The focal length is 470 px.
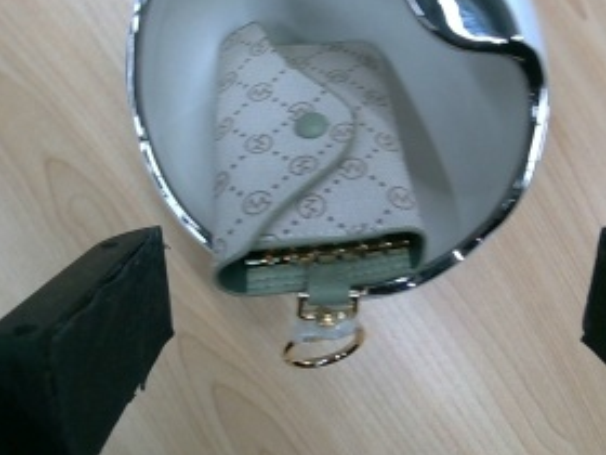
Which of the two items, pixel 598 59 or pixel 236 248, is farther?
pixel 598 59

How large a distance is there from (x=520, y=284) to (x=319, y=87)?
0.527 ft

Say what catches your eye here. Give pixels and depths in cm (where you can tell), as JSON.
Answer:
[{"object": "table", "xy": [9, 87], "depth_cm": 21.4}, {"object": "white bowl", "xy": [483, 96], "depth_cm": 13.9}, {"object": "key pouch", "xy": [312, 189], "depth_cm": 14.0}, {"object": "gold ring", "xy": [323, 347]}]

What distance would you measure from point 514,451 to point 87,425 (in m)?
0.243

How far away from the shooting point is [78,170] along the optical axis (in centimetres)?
21.7

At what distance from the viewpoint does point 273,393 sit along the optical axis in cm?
22.7

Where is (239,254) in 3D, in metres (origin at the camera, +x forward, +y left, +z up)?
(0.129, 0.017, -0.007)

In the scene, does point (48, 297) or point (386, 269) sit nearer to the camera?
point (48, 297)

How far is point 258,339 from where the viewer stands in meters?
0.226

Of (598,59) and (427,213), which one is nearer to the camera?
(427,213)

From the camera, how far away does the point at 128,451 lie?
0.218 metres

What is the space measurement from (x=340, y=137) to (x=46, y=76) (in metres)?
0.150

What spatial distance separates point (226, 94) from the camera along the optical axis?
16.8cm

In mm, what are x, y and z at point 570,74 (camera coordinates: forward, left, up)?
(249, -149, 85)

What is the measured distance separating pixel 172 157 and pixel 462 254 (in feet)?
0.325

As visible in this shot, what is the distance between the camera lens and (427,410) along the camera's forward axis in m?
0.237

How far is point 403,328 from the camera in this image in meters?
0.236

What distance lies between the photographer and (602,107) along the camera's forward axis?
0.252 meters
